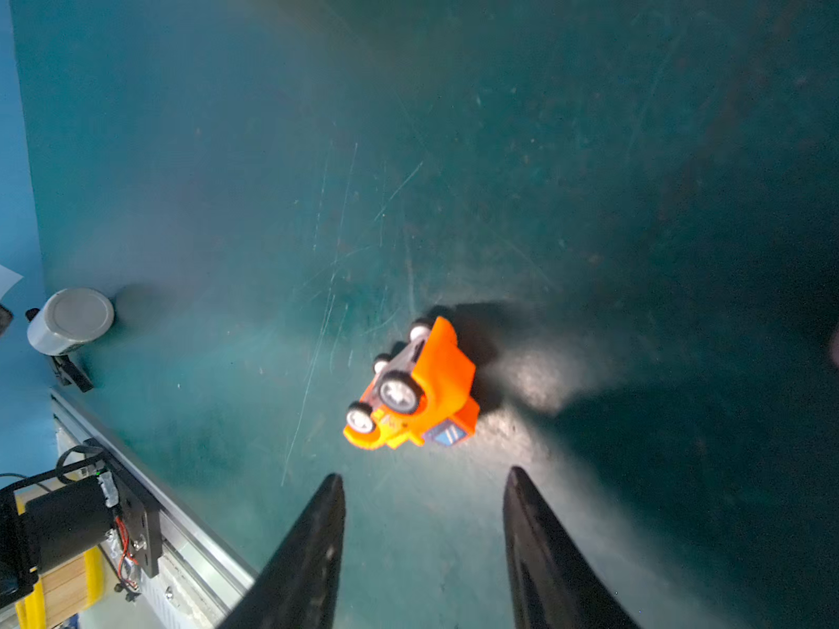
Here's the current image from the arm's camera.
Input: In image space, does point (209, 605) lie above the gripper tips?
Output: No.
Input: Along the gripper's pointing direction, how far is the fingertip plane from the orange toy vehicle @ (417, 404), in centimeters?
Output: 1.2 cm.
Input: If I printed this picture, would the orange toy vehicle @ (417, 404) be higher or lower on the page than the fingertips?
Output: Higher.
